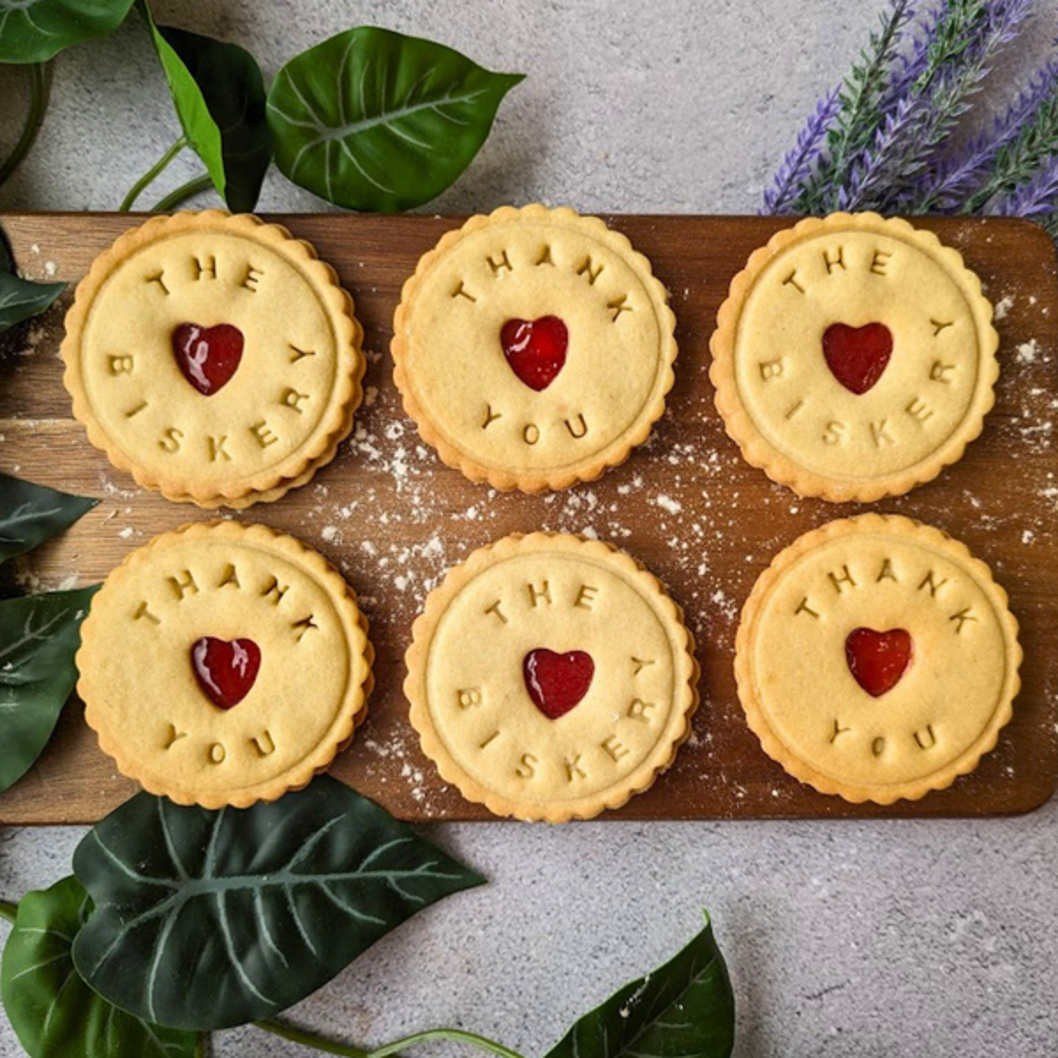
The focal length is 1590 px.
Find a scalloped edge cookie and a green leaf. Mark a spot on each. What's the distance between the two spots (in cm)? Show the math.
Scalloped edge cookie: at (328, 298), depth ~ 35.6 cm
Green leaf: at (247, 900), depth ~ 35.3 cm
Difference across the image ~ 13.5 cm
Depth difference = 35.6 - 35.3 = 0.3 cm
Total distance = sqrt(difference across the image**2 + depth difference**2) = sqrt(13.5**2 + 0.3**2) = 13.5 cm
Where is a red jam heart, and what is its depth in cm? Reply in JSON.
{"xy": [226, 669], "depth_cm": 35.4}
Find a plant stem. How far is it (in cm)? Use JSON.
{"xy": [152, 175], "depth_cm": 37.8}
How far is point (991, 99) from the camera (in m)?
0.395
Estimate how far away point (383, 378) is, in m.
0.363
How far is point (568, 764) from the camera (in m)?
0.353
